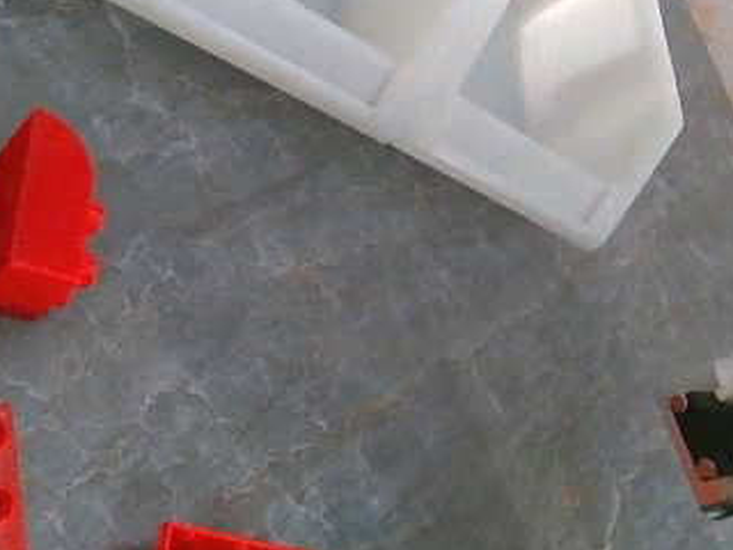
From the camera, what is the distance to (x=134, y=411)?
25.9cm

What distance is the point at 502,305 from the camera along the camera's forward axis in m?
0.389

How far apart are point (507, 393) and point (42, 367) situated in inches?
7.60

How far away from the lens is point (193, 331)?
0.926ft

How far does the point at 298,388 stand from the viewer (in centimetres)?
30.2

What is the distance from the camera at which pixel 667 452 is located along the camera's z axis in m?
0.431

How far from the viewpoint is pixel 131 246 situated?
278mm

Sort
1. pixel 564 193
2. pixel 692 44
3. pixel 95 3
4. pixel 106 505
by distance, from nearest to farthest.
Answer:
pixel 106 505
pixel 95 3
pixel 564 193
pixel 692 44

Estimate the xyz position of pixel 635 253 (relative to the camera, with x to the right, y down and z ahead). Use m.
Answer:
(0.141, -0.012, 0.480)

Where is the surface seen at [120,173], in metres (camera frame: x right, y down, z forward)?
(-0.079, -0.033, 0.284)

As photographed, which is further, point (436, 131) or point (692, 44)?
point (692, 44)

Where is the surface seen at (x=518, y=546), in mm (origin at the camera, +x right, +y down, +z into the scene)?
(56, 100, 343)

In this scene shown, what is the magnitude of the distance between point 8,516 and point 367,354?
0.149 meters

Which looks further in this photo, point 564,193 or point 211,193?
point 564,193

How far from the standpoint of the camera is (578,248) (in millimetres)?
444

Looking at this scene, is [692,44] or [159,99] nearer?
[159,99]

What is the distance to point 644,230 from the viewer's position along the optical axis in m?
0.495

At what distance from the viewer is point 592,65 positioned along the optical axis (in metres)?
0.430

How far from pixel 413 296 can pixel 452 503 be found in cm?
7.8

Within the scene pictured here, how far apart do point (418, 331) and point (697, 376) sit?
19.8 cm

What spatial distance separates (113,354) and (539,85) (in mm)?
278

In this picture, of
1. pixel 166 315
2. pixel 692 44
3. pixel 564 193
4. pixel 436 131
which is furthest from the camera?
pixel 692 44

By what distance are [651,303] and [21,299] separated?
33.6 centimetres
